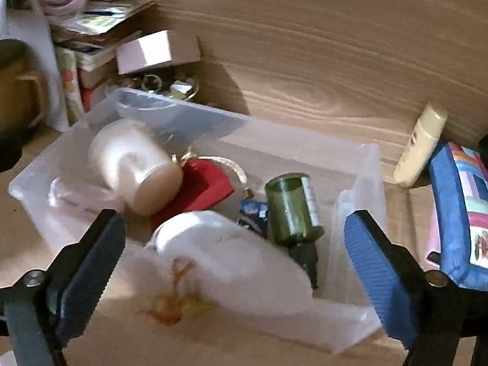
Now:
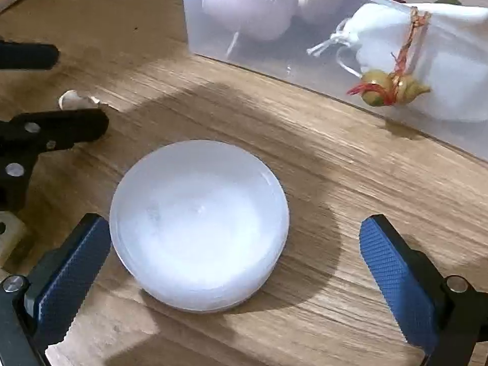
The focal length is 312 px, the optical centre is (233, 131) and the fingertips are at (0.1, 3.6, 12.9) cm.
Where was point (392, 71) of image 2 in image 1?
[173, 294]
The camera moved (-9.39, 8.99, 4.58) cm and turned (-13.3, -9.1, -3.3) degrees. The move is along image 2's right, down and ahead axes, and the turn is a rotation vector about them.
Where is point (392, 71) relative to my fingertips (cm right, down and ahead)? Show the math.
Same point in image 1: (173, 294)
Lens distortion: too large to triangulate
Depth ≈ 14.7 cm
Right of the camera ≈ 8.4 cm
Down from the camera ≈ -3.2 cm
From the fingertips = (right, down, depth) - fingertips = (8.4, -3.2, 14.7) - (0.1, 3.6, 12.9) = (8.3, -6.8, 1.8) cm
Between the fingers? no
